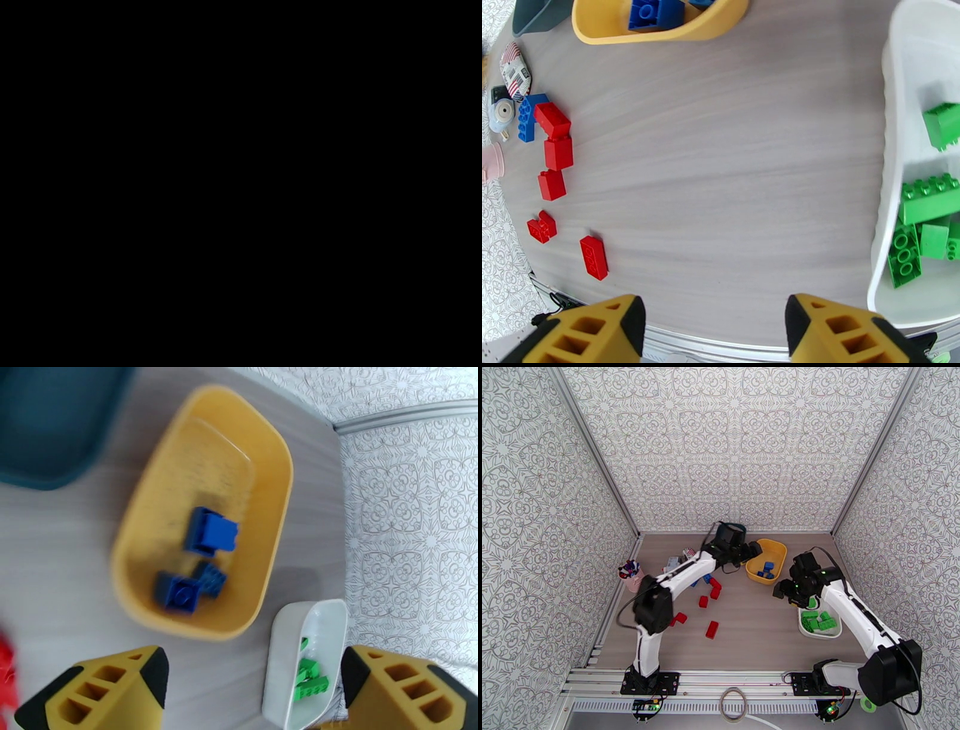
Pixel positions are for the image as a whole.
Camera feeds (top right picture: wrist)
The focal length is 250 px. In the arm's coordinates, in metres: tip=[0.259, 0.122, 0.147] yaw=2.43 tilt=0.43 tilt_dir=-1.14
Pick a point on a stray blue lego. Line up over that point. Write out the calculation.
Stray blue lego: at (529, 117)
Spot straight below the gripper: (784, 196)
Gap right in the picture ≈ -0.376 m
Gap up in the picture ≈ 0.087 m
Picture right, in the arm's axes = (cos(yaw), sin(yaw)) = (cos(2.43), sin(2.43)) = (-0.757, 0.653)
Picture up, in the arm's axes = (-sin(yaw), cos(yaw)) = (-0.653, -0.757)
Move = gap right × picture right + gap up × picture up = -0.376 × (-0.757, 0.653) + 0.087 × (-0.653, -0.757) = (0.228, -0.311) m
New position = tip + move = (0.259, 0.122) + (0.228, -0.311) = (0.487, -0.189) m
Length of the move = √(0.228² + (-0.311)²) = 0.386 m
Lined up to begin with (within 0.02 m)? 0.386 ≥ 0.02, so no
